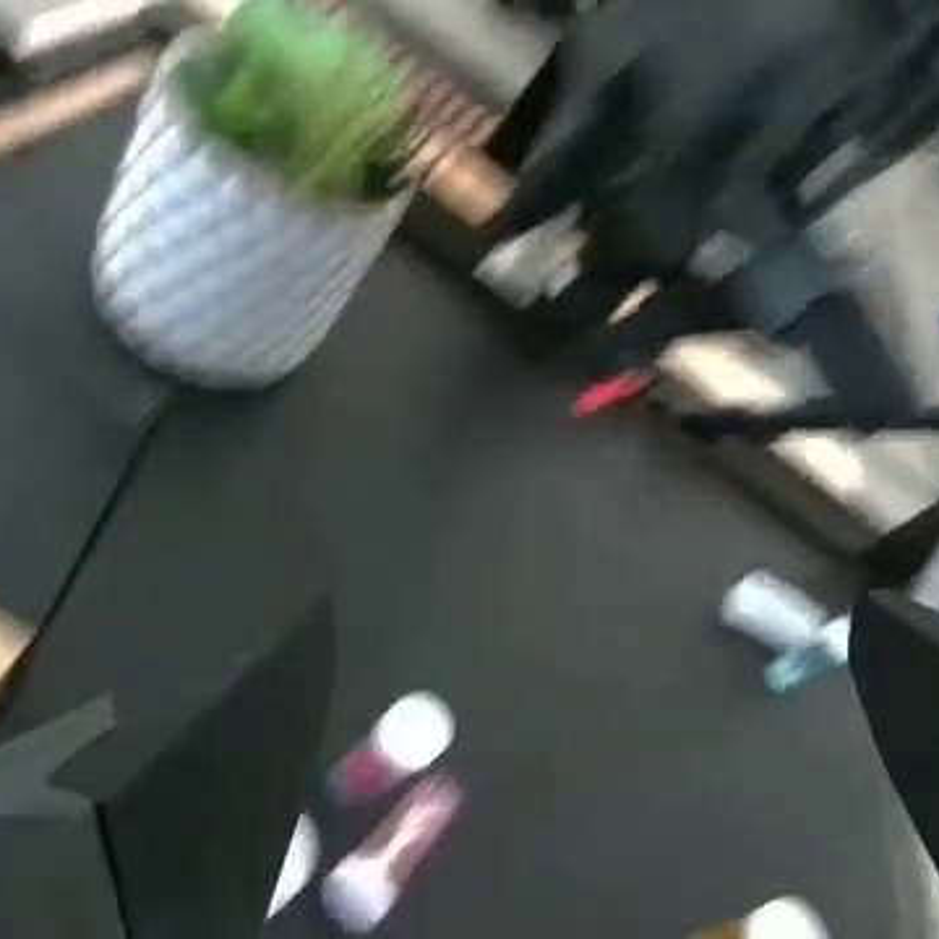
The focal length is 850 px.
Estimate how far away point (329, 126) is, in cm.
36.7
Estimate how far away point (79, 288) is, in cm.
43.6
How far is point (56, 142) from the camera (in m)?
0.483
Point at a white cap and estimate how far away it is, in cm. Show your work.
Location: (418, 721)
Edges: (391, 706), (439, 754)
Apparent size = √((439 - 391)² + (754 - 706)²) = 68 px
Actual size ≈ 2.6 cm
Depth = focal length · actual size / apparent size = 850 · 2.6 / 68 = 32.5 cm
